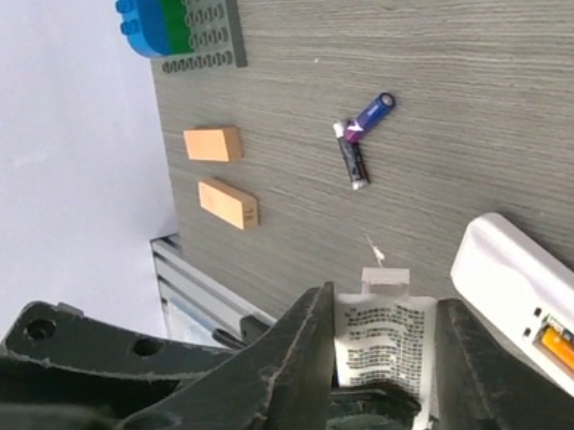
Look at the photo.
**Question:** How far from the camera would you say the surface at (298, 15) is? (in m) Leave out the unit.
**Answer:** 0.41

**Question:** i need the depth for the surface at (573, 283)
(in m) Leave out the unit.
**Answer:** 0.26

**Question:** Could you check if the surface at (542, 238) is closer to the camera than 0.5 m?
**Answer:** Yes.

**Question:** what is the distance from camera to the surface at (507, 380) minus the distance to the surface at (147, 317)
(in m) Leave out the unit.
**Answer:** -0.68

